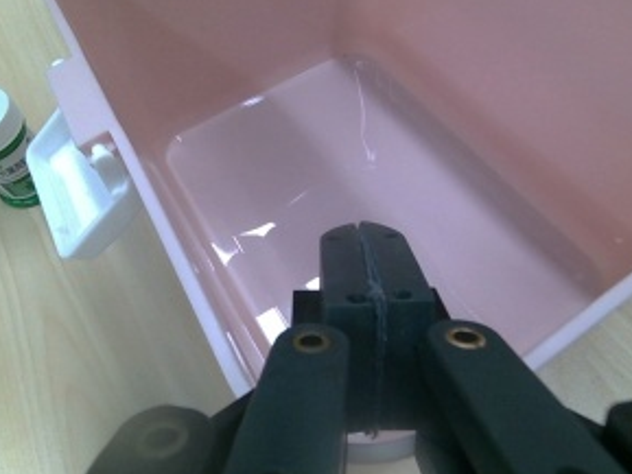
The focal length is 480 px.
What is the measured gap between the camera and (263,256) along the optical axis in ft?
0.770

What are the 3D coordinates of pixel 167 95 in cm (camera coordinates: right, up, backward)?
(-7.9, 7.6, -25.2)

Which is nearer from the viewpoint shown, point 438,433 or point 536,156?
point 438,433

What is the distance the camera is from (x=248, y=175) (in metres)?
0.261

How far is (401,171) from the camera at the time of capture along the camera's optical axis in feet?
0.822

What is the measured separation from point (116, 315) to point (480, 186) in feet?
0.621

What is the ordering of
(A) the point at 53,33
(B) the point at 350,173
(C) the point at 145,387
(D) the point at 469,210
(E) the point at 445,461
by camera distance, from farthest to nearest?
(A) the point at 53,33, (B) the point at 350,173, (D) the point at 469,210, (C) the point at 145,387, (E) the point at 445,461

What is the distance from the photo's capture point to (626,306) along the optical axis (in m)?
0.208

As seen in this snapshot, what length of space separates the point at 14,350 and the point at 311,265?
146mm

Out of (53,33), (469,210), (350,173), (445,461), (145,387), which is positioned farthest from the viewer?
(53,33)

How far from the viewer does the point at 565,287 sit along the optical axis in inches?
8.22

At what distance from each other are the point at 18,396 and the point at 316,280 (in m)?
0.143

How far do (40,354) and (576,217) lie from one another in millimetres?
257

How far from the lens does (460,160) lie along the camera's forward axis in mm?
249

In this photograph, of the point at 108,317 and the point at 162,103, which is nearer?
the point at 108,317

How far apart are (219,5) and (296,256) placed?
0.425 feet

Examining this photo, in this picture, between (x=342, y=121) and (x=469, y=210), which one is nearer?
(x=469, y=210)

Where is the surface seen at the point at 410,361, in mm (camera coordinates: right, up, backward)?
(16, -21, -79)

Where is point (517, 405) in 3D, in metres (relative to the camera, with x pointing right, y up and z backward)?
(0.024, -0.020, -0.057)

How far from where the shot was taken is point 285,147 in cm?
26.7

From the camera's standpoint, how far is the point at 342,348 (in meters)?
0.069

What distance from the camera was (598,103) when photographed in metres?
0.187

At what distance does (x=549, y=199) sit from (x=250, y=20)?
0.177 metres
